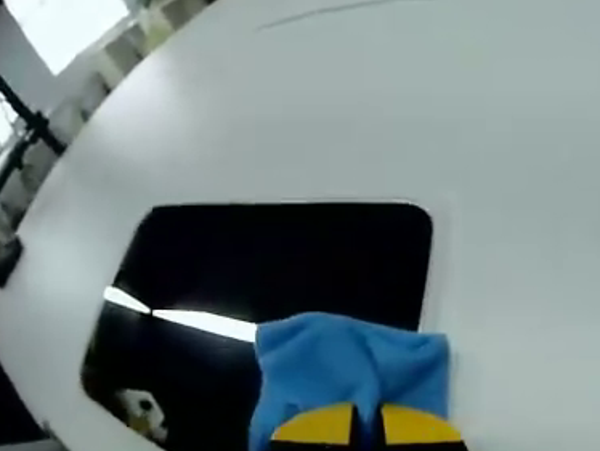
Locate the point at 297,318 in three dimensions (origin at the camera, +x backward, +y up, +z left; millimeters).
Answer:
(-139, -39, 1)

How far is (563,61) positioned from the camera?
199 millimetres

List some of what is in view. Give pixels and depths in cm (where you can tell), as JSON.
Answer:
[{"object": "dark rectangular mirror", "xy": [284, 288]}, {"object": "blue cleaning cloth", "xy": [348, 363], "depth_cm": 11.3}]

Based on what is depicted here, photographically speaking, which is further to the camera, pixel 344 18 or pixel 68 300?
pixel 344 18

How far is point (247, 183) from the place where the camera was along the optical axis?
24.0cm

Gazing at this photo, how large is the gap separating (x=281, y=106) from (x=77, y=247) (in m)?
0.259

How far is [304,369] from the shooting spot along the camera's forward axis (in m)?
0.122

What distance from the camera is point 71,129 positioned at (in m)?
3.667

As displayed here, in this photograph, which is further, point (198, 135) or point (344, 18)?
point (344, 18)

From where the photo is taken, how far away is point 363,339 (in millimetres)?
120

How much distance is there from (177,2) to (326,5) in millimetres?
3950

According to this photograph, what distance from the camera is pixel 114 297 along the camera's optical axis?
22.5 cm

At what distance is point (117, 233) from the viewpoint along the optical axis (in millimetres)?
284

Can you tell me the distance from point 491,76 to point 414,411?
9.56 inches

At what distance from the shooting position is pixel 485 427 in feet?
0.328

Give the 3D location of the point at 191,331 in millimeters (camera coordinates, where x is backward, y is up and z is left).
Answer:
(-177, -58, 62)

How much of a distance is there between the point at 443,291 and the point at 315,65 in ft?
0.876

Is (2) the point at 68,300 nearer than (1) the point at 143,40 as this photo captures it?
Yes
